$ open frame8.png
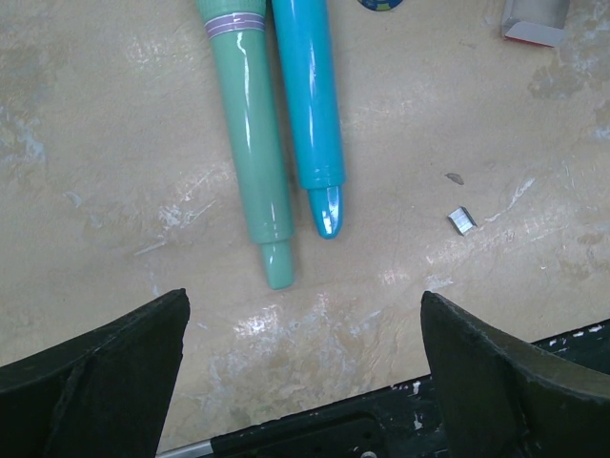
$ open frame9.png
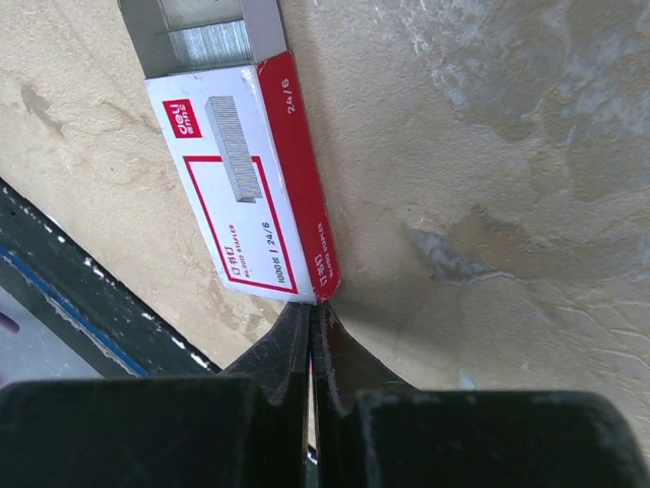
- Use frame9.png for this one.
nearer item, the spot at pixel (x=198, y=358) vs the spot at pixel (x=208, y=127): the spot at pixel (x=208, y=127)
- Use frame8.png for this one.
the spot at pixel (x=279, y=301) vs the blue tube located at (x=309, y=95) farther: the spot at pixel (x=279, y=301)
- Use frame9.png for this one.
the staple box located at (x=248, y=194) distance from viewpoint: 0.115 m
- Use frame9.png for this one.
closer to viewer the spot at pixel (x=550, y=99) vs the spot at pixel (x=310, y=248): the spot at pixel (x=550, y=99)
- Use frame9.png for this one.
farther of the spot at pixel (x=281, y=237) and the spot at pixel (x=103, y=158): the spot at pixel (x=103, y=158)
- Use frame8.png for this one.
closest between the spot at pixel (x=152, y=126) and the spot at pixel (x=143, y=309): the spot at pixel (x=143, y=309)
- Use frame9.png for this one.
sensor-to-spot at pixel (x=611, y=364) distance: 0.109 m
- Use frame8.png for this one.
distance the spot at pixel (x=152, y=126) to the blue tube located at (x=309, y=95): 0.117 m
